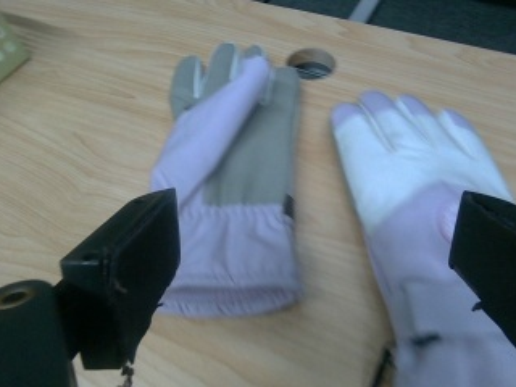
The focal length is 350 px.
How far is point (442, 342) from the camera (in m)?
0.179
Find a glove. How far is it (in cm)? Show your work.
Pixel: (224, 163)
Edges: (152, 181), (292, 180)
Apparent size = √((292 - 152)² + (181 - 180)²) = 140 px
Real size ≈ 9.8 cm
Depth = focal length × real size / apparent size = 350 × 9.8 / 140 = 24.5 cm
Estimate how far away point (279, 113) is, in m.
0.285
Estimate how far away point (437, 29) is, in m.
1.349
